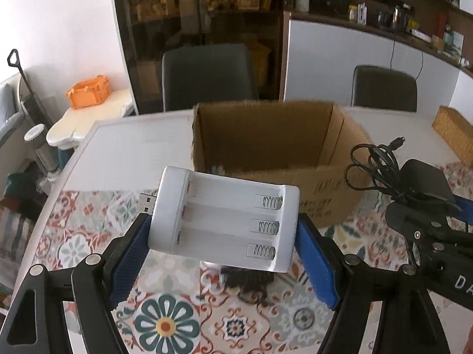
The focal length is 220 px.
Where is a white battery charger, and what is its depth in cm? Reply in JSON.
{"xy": [225, 218], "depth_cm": 10.8}
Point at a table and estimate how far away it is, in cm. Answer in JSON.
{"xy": [168, 315], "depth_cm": 23.2}
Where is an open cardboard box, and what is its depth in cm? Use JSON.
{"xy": [271, 145], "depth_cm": 37.6}
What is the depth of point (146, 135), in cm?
54.7
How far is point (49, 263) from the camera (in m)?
0.271
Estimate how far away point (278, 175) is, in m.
0.217
